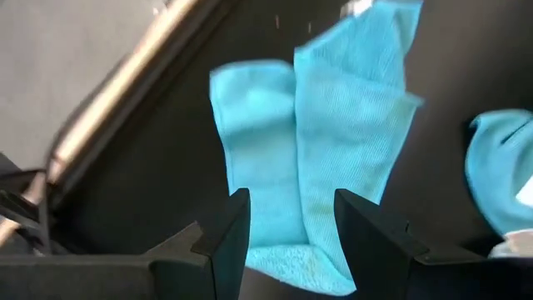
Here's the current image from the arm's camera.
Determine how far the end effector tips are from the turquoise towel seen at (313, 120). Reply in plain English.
Distance from the fingertips to the turquoise towel seen at (313, 120): 5.7 in.
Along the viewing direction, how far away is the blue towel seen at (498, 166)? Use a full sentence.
Looking through the camera, the blue towel seen at (498, 166) is about 9.7 in away.
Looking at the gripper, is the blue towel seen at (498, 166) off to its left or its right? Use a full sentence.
The blue towel seen at (498, 166) lies to the gripper's right.
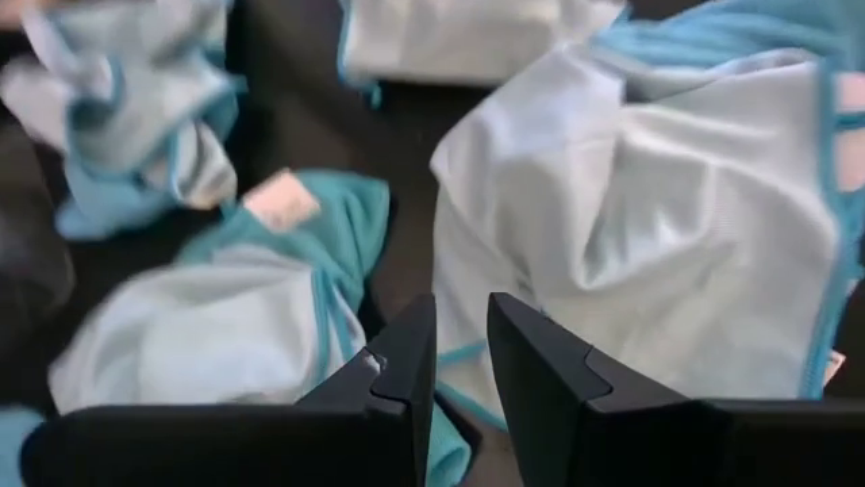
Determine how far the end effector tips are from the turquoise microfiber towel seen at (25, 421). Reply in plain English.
Distance from the fingertips to the turquoise microfiber towel seen at (25, 421): 15.8 in.
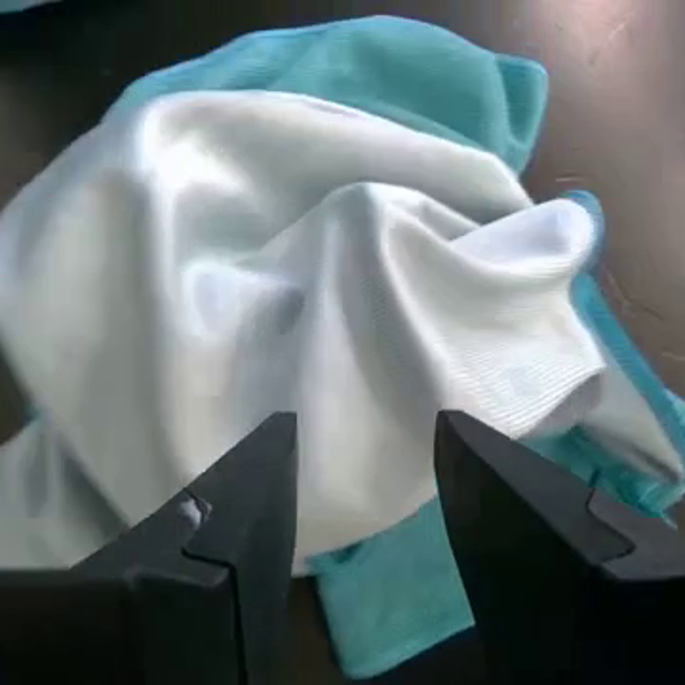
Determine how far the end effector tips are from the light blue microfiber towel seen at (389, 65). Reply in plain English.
Distance from the fingertips to the light blue microfiber towel seen at (389, 65): 7.5 in.
